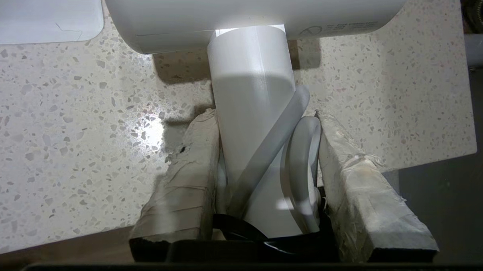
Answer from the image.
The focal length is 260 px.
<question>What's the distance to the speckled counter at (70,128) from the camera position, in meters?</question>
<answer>0.170 m.</answer>
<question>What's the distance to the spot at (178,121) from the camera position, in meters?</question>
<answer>0.183 m.</answer>
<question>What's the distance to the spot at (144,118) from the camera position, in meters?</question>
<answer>0.179 m.</answer>
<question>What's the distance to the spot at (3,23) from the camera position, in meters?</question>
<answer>0.163 m.</answer>
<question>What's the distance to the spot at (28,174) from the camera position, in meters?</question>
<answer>0.165 m.</answer>
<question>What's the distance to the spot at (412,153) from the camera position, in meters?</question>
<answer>0.227 m.</answer>
